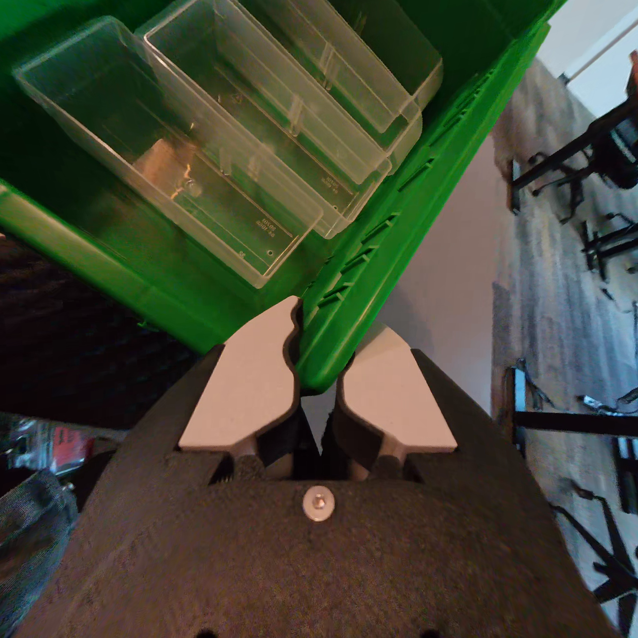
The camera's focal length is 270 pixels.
Prompt: Identify the one closer to the camera: point column 589, row 473 or point column 212, row 7. Use a full sentence.
Response: Checking point column 589, row 473 against point column 212, row 7, the one with less depth is point column 212, row 7.

Prompt: which is deeper point column 185, row 436 or point column 30, row 153
Use a full sentence.
Response: Comparing point column 30, row 153 and point column 185, row 436, the more distant object is point column 30, row 153.

Prompt: how far behind point column 64, row 258, depth-wise, is point column 178, row 107, in m? Use a full sentence.
Response: Along the optical axis, point column 178, row 107 is offset behind point column 64, row 258 by 0.06 metres.

Prompt: Determine the distance from point column 361, row 303 to point column 178, row 107. Use m. Use a full sentence.
Response: Between point column 361, row 303 and point column 178, row 107, the distance is 0.17 metres.

Prompt: What is the Euclidean distance between point column 64, row 258 and point column 30, row 153, in m? Use a full sentence.
Response: The actual distance between point column 64, row 258 and point column 30, row 153 is close to 0.10 metres.

Prompt: Judge whether point column 361, row 303 lies more than 0.07 metres away from the camera. Reply YES or NO.
Response: YES

Prompt: Can you measure point column 589, row 473 to point column 185, row 436, in m? Use a full sentence.
Response: Point column 589, row 473 and point column 185, row 436 sit about 2.40 metres from each other.

